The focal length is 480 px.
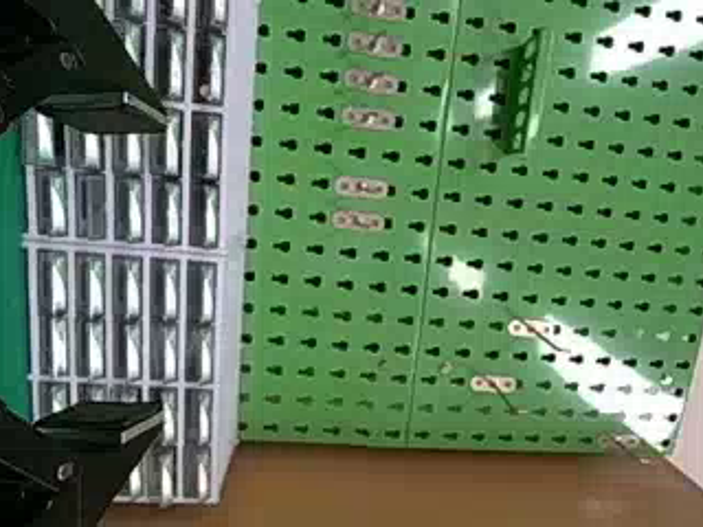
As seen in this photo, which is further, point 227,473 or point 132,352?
point 227,473

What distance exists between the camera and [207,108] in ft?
1.796

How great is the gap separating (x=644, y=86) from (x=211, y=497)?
2.856 feet

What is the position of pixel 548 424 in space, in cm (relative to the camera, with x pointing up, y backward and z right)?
(-28.6, -81.3, 34.7)

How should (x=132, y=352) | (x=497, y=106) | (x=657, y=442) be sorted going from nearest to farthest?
(x=132, y=352)
(x=497, y=106)
(x=657, y=442)

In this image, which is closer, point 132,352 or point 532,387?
point 132,352

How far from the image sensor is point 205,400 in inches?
24.32

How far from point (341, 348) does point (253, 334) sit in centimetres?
14.3

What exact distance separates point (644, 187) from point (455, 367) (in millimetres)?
425

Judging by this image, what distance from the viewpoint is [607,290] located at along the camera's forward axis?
76.9 cm

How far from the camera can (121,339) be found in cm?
60.8

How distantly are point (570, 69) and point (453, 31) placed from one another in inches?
7.43

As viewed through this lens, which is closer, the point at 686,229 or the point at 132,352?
the point at 132,352

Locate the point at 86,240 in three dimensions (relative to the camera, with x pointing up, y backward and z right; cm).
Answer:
(2.7, -57.4, -31.1)

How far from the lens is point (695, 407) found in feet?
3.227

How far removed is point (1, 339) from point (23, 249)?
10.6 centimetres

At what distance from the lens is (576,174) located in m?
0.732

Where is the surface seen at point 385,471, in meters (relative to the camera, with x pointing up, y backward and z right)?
(-0.339, -0.767, 0.056)

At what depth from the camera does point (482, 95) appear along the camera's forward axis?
705 millimetres

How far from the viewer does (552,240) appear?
74.9 centimetres

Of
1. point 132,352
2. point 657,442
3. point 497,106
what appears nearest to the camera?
point 132,352

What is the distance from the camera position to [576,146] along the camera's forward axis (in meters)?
0.722

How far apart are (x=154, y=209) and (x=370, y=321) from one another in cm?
36.3
